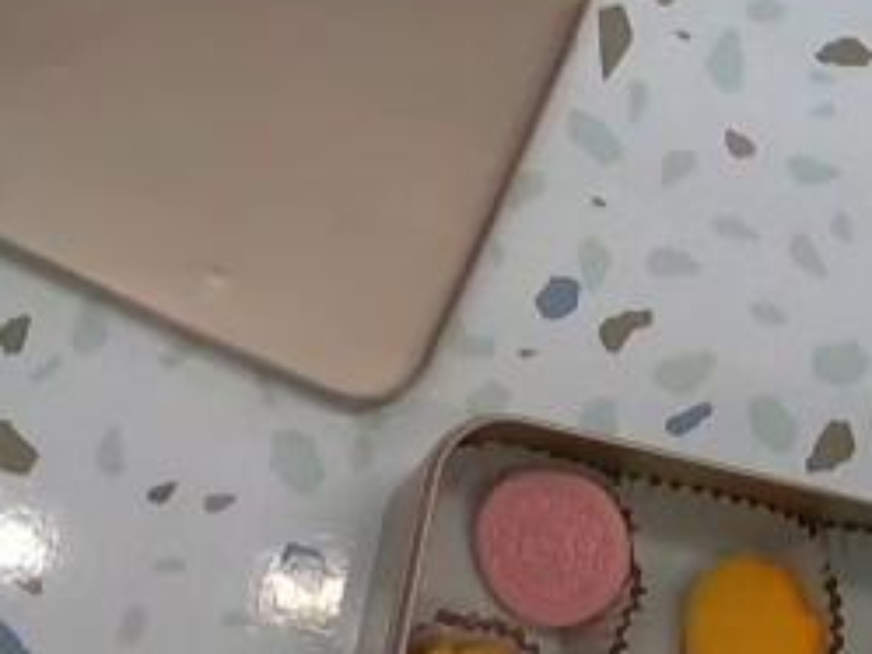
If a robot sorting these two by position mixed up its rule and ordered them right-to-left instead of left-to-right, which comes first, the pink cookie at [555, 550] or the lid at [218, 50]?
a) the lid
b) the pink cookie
b
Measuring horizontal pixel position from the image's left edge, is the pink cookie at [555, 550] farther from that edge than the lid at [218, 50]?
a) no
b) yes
b
